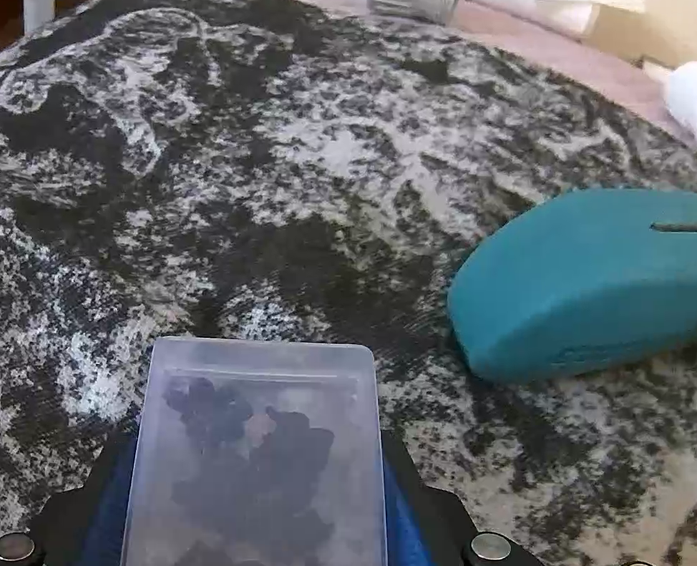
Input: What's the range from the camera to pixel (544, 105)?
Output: 10.4 inches
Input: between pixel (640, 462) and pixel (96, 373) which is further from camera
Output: Pixel (640, 462)
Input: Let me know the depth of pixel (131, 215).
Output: 6.1 inches
